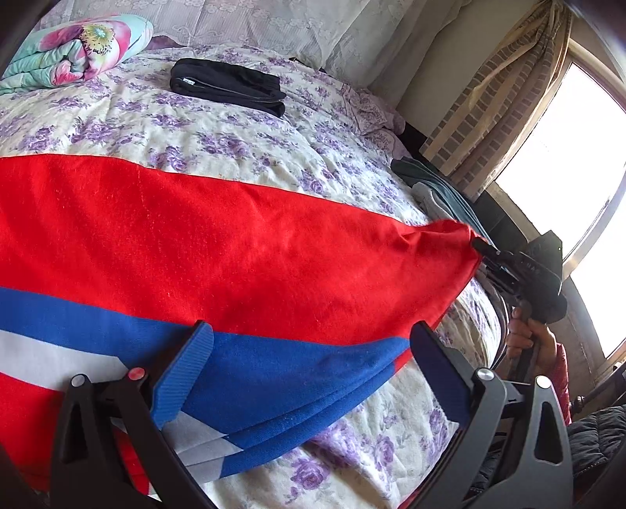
**Question:** Next, the distance between the flowered bed at [196, 129] and the surface at [357, 164].
**Answer:** 32.5 cm

**Question:** Camera distance of the surface at [245, 316]?
**Answer:** 12.1 cm

**Question:** Depth check: is the flowered bed at [196, 129] in front of the folded black garment at [231, 84] from the camera's point of view?
**Answer:** yes

**Question:** How far back from the lens is the surface at [452, 109]?
**Answer:** 62.8 cm

**Question:** How long would a straight line from the surface at [365, 410] to the folded black garment at [231, 84] be?
**Answer:** 54.6 cm

**Question:** Check if the surface at [357, 164] is closer to camera than the surface at [299, 215].
**Answer:** no

**Question:** Give me the range from the camera to the surface at [420, 117].
**Answer:** 86.1 cm

